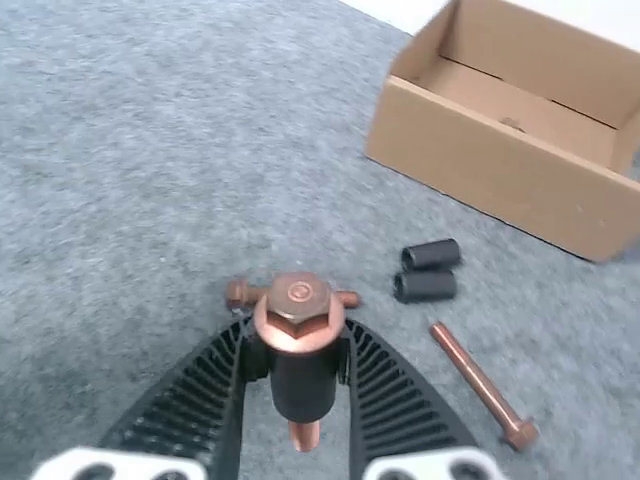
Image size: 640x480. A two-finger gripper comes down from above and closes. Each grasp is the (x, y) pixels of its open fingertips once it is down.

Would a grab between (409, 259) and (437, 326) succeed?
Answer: No

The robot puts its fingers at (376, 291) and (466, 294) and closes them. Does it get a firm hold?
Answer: Yes

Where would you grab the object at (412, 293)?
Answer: [[359, 280], [483, 301]]

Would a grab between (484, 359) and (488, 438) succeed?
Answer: No

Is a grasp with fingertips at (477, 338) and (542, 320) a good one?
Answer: No

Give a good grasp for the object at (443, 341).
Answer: [[453, 397], [495, 368]]

